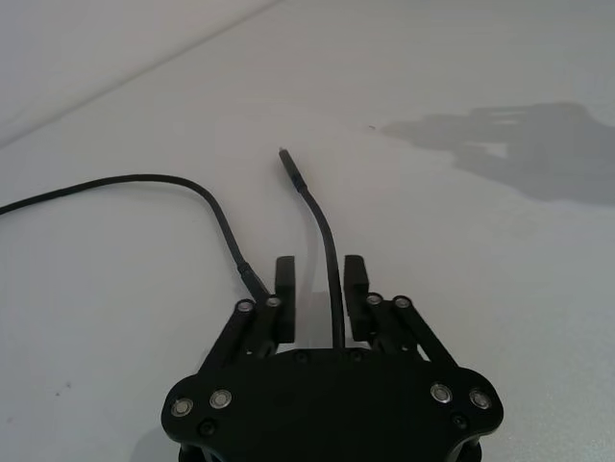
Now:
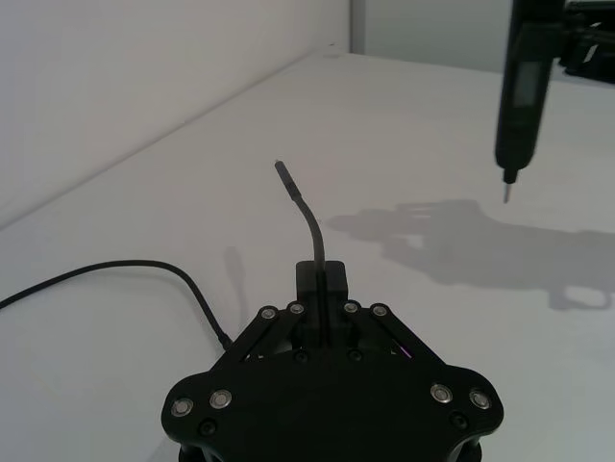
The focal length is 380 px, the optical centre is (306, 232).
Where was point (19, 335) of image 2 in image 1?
[22, 246]
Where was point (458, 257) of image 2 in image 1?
[558, 167]
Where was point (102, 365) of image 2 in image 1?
[105, 280]
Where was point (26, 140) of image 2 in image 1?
[35, 37]
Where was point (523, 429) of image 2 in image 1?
out of view
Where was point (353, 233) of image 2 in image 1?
[414, 141]
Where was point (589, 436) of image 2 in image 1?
out of view
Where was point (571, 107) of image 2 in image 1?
out of view
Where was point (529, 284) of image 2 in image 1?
out of view
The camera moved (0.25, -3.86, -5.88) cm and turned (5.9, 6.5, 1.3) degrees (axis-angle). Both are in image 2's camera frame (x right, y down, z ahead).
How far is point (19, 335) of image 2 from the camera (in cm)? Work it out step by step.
Same point in image 1: (22, 246)
Lens distortion: small
With the camera's turn undone = (22, 246) rotated by (-5.9, -6.5, -1.3) degrees = (-55, 297)
Parallax in x = -55 - 19 = -74 px
Pixels from centre = -55 - 306 = -361 px
Depth = (focal length × move right - pixels from centre × move ahead) / parallax = (380 × 0.25 - (-361) × (-5.88)) / (-74) = (95 - 2122.68) / (-74) = -2027.68 / (-74) = 27.4 cm
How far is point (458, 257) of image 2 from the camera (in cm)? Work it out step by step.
Same point in image 1: (558, 167)
Lens distortion: small
With the camera's turn undone = (558, 167) rotated by (-5.9, -6.5, -1.3) degrees = (496, 205)
Parallax in y = 205 - 257 = -52 px
Pixels from centre = 205 - 232 = -27 px
Depth = (focal length × move down - pixels from centre × move ahead) / parallax = (380 × (-3.86) - (-27) × (-5.88)) / (-52) = (-1466.8 - 158.76) / (-52) = -1625.56 / (-52) = 31.3 cm
